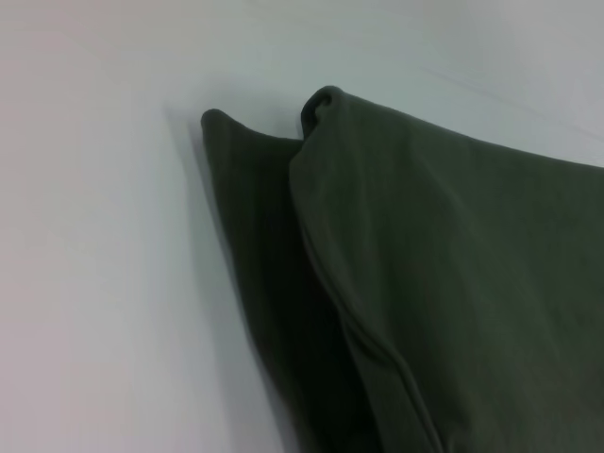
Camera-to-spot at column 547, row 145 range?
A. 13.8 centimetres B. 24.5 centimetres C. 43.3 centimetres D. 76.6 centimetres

C

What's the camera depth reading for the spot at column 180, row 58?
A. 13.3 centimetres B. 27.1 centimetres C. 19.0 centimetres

B

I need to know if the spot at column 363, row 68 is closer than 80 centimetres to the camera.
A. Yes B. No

A

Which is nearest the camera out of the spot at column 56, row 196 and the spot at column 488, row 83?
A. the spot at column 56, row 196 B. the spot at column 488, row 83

A

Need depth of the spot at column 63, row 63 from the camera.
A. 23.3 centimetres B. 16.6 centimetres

A

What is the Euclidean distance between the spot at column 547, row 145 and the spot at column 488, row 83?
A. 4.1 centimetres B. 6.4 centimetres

B

